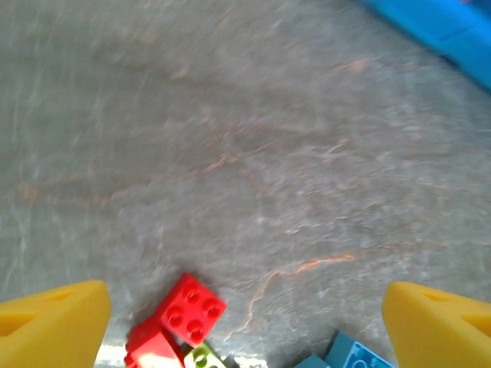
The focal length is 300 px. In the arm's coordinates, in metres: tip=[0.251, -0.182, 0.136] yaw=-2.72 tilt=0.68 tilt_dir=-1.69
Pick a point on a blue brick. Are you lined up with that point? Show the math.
Blue brick: at (348, 353)
Spot straight below the gripper: (180, 256)
Error right in the image ≈ 0.117 m
Error up in the image ≈ -0.073 m
Image right, in the arm's axes = (cos(yaw), sin(yaw)) = (cos(-2.72), sin(-2.72)) = (-0.912, -0.409)
Image up, in the arm's axes = (-sin(yaw), cos(yaw)) = (0.409, -0.912)
Move = error right × image right + error up × image up = 0.117 × (-0.912, -0.409) + (-0.073) × (0.409, -0.912) = (-0.137, 0.019) m
New position = tip + move = (0.251, -0.182) + (-0.137, 0.019) = (0.114, -0.163) m
Length of the move = √((-0.137)² + 0.019²) = 0.138 m
Lined up (within 0.02 m)? 0.138 ≥ 0.02, so no
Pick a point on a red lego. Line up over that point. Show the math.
Red lego: at (189, 310)
Spot straight below the gripper: (180, 256)
Error right in the image ≈ 0.003 m
Error up in the image ≈ -0.032 m
Image right, in the arm's axes = (cos(yaw), sin(yaw)) = (cos(-2.72), sin(-2.72)) = (-0.912, -0.409)
Image up, in the arm's axes = (-sin(yaw), cos(yaw)) = (0.409, -0.912)
Move = error right × image right + error up × image up = 0.003 × (-0.912, -0.409) + (-0.032) × (0.409, -0.912) = (-0.016, 0.028) m
New position = tip + move = (0.251, -0.182) + (-0.016, 0.028) = (0.235, -0.154) m
Length of the move = √((-0.016)² + 0.028²) = 0.032 m
Lined up already (within 0.02 m)? 0.032 ≥ 0.02, so no
